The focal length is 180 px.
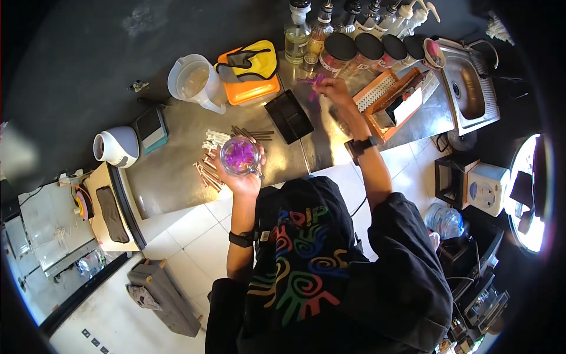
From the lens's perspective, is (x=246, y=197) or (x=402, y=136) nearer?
(x=246, y=197)

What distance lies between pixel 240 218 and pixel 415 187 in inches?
68.13

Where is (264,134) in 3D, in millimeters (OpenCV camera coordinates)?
(-28, -144, 604)

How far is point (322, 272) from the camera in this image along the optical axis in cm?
25.8

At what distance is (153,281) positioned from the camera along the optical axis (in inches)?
52.43

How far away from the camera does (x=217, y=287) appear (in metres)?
0.33

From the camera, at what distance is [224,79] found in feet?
1.45

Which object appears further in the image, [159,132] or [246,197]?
[159,132]

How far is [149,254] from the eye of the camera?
5.769 feet

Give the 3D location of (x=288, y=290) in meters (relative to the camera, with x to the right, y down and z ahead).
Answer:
(0.023, 0.162, 0.221)

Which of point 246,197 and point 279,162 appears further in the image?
point 279,162

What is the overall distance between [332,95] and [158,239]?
2017 mm

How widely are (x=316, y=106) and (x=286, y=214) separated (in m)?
0.38

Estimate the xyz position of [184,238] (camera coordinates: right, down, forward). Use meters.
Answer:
(-0.855, 0.599, 1.549)

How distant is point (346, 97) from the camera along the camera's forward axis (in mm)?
377

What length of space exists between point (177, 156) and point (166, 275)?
5.824 feet

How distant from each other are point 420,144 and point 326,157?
1376mm

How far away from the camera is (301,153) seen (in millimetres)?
601

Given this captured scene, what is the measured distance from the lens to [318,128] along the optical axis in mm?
583

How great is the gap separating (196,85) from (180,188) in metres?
0.40

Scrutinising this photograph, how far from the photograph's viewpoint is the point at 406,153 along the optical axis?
1.28 metres
